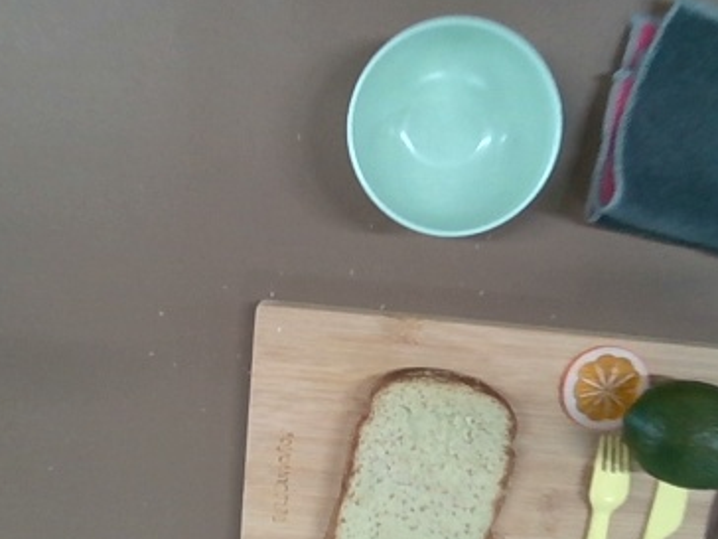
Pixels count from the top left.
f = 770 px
Question: Jaw opening for the blue bowl seen at (454, 115)?
Answer: 4.7 inches

Question: What's the range from the camera to the orange slice?
Answer: 19.7 inches

Question: How much distance separates the camera from the wooden cutting board?
Answer: 19.8 inches

